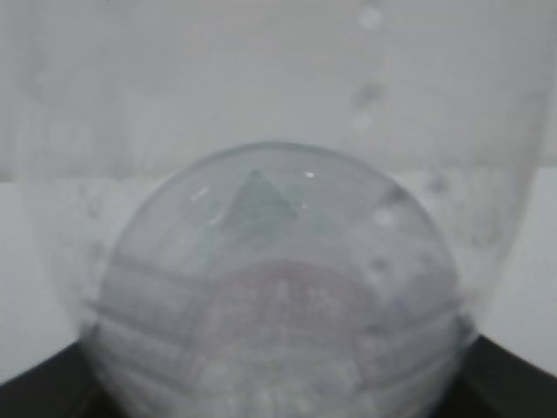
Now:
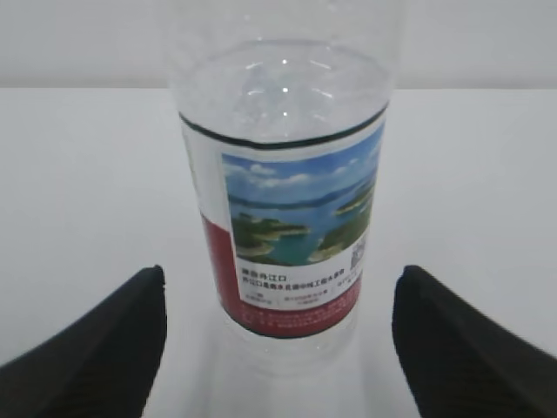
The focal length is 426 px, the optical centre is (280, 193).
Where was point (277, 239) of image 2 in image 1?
out of view
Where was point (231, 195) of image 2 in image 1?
out of view
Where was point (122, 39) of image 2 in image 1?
[44, 123]
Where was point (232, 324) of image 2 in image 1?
out of view
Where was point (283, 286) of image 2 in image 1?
out of view
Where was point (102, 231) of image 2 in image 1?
out of view
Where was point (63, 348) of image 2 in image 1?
on the gripper
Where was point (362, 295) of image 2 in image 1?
out of view
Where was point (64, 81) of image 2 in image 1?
out of view
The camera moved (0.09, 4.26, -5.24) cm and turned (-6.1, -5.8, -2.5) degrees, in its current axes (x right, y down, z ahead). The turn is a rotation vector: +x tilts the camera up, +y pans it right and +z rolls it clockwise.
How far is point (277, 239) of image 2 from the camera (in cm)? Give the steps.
In image 1: out of view, so can't triangulate
Depth ≈ 12.7 cm
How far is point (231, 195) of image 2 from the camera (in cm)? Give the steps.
In image 1: out of view, so can't triangulate
Depth ≈ 12.0 cm
